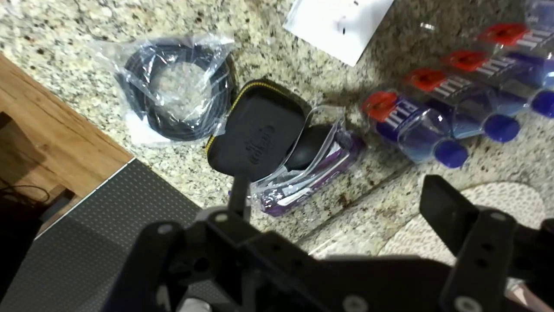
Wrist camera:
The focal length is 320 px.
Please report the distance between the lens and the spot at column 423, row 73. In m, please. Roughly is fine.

About 0.47 metres.

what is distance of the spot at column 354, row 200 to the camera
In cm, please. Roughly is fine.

About 51 centimetres.

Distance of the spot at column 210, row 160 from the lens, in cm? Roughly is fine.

About 43 centimetres.

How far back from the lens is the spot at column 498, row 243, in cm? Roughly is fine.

About 9 centimetres.

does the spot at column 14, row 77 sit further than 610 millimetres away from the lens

Yes.

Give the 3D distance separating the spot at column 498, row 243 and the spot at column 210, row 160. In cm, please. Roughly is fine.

About 38 centimetres.

